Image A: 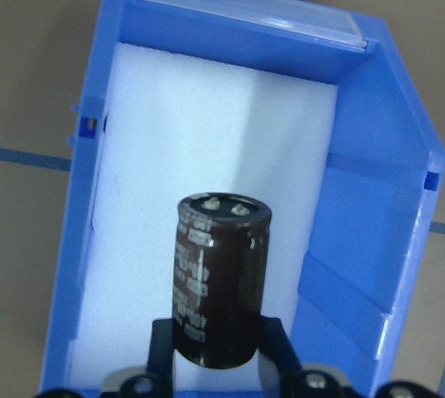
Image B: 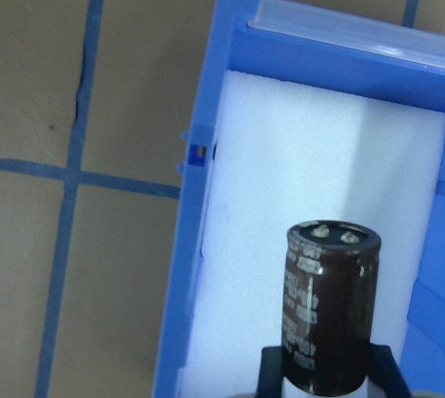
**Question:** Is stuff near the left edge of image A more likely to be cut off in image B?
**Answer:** no

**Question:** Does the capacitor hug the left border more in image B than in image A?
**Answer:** no

